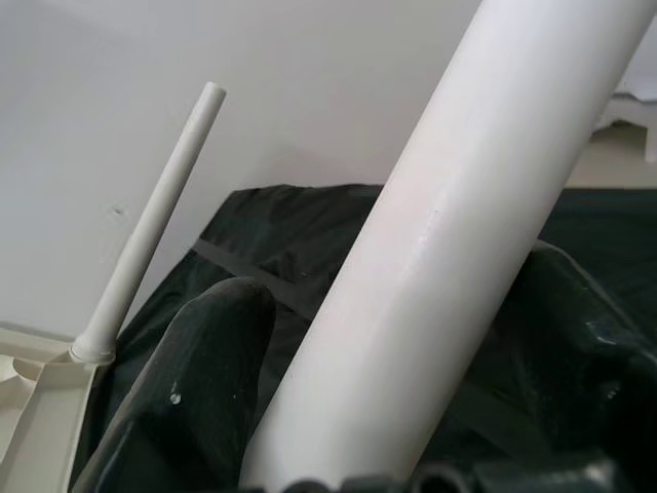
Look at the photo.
viewer distance to point <582, 332>	6.3 cm
spatial distance point <477, 200> to the leg seen at <431, 258>	1.3 cm
point <436, 282> depth (from camera)	7.3 cm
Euclidean point <453, 166>–point <582, 332>	3.4 cm
depth reading for the leg seen at <431, 258>	7.4 cm
measured depth of point <375, 265>	7.9 cm
straight-line distance point <436, 282> to point <351, 434>	3.0 cm
